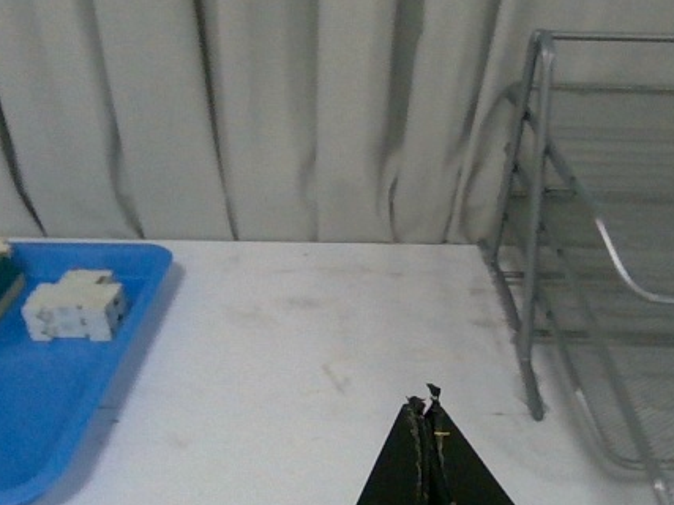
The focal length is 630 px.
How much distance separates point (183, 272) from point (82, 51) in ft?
0.766

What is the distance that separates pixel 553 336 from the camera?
55.6 cm

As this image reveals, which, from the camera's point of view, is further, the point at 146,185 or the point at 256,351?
the point at 146,185

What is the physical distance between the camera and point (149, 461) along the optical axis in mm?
451

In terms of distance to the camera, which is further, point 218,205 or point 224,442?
point 218,205

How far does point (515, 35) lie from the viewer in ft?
1.888

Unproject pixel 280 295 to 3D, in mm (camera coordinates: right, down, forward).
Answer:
(-57, 44, 634)

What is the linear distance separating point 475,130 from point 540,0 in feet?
0.426

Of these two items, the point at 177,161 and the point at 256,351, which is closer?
the point at 256,351

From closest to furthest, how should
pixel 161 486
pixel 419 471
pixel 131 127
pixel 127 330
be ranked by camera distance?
1. pixel 419 471
2. pixel 161 486
3. pixel 127 330
4. pixel 131 127

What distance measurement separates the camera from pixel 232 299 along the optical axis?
628 millimetres

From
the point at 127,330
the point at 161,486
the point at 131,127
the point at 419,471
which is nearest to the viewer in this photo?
the point at 419,471

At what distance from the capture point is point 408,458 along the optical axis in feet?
0.269

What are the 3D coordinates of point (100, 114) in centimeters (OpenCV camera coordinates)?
(-23.3, -13.6, 62.9)

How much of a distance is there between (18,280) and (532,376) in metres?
0.499

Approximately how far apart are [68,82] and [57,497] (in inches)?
15.05

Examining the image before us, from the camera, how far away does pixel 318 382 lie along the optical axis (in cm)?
52.3

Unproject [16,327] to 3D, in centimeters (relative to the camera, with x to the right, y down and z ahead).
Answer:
(-29.5, 6.9, 58.5)

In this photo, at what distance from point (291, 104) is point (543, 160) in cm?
25.6

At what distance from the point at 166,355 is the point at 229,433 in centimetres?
11.3

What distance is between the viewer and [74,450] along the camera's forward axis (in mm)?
420

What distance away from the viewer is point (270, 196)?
68.7 centimetres

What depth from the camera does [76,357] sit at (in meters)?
0.548
